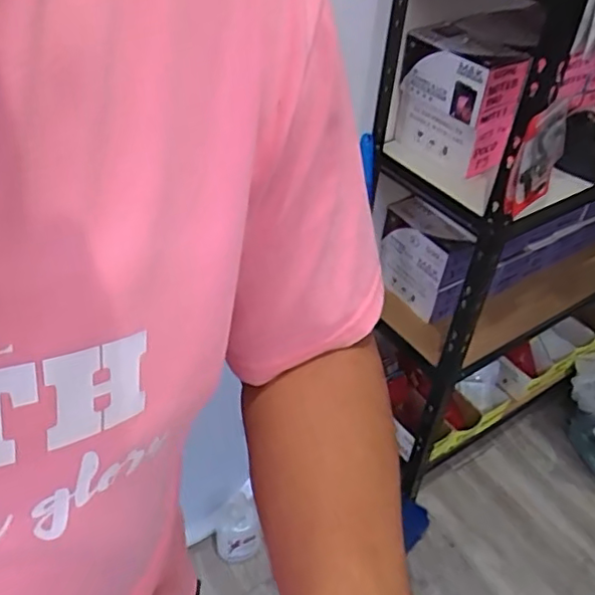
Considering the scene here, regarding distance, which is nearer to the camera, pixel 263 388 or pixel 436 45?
pixel 263 388

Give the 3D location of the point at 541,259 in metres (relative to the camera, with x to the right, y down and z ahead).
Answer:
(0.514, -0.079, 1.278)

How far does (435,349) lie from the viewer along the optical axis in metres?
1.19

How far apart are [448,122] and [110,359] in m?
0.83

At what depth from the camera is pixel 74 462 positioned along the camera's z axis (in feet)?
0.68

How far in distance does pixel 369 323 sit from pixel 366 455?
87 mm

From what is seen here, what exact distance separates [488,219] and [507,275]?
464 mm

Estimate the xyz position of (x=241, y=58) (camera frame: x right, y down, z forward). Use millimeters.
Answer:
(-20, -87, 220)

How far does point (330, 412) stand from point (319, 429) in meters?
0.01

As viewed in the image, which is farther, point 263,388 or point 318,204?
point 263,388

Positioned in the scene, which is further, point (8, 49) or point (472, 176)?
point (472, 176)

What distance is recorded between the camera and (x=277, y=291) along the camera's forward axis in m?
0.31

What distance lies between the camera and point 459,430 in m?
1.42

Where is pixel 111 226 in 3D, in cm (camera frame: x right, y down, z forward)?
(-6.0, -2.3, 19.4)

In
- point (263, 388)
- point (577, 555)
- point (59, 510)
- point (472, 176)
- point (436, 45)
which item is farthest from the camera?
point (577, 555)

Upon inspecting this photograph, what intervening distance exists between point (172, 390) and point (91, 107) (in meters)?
0.11

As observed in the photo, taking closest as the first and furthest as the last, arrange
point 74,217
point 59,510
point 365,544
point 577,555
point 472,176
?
point 74,217 < point 59,510 < point 365,544 < point 472,176 < point 577,555

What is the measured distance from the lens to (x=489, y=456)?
1.62m

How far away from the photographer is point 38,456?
194 millimetres

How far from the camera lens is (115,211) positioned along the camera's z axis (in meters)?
0.19

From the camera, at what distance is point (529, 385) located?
1455 mm

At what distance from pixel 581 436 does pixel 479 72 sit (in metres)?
1.08

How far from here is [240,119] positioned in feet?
0.73
